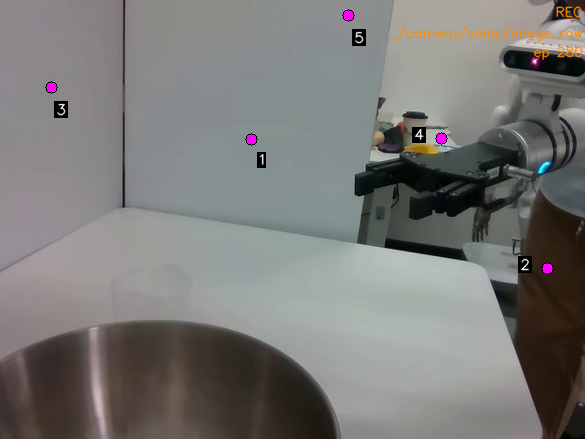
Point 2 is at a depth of 1.233 m.
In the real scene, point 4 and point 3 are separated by 1.747 m, point to point.
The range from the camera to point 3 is 0.705 m.
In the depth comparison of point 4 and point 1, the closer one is point 1.
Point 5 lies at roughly 0.793 m from the camera.
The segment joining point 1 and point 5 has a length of 0.231 m.
